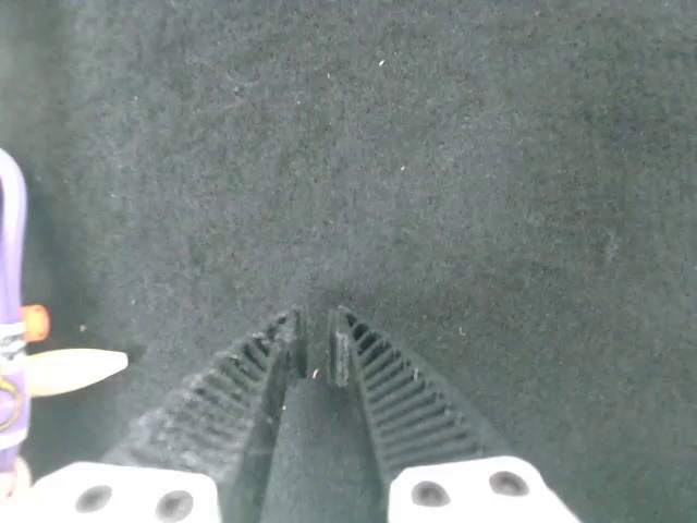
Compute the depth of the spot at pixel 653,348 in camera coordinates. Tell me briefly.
Maybe 158 mm.

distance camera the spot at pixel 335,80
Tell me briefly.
The depth is 158 mm.

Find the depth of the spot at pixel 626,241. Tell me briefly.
It's 159 mm away.

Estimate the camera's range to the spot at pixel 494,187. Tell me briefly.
About 159 mm.

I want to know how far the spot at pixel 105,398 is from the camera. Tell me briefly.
156 mm from the camera.

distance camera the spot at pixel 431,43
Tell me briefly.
It's roughly 154 mm from the lens.

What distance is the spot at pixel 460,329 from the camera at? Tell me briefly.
Close to 158 mm.

